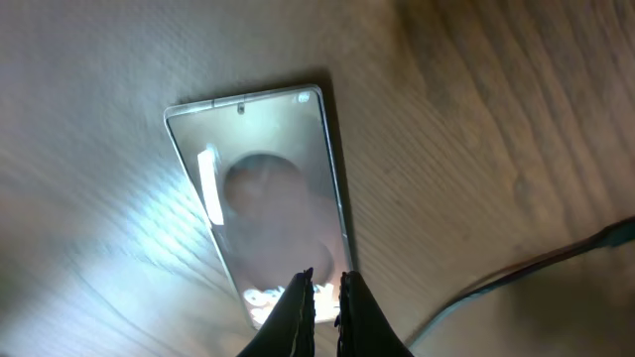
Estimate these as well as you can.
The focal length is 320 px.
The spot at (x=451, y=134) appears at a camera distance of 17.3cm.
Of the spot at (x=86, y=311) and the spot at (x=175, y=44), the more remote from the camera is the spot at (x=86, y=311).
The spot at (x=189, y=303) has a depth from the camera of 22.6cm.
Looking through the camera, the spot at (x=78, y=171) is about 17.6cm away.
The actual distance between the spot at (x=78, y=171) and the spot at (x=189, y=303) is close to 11.3cm.
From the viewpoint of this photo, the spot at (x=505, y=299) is 23.5cm away.
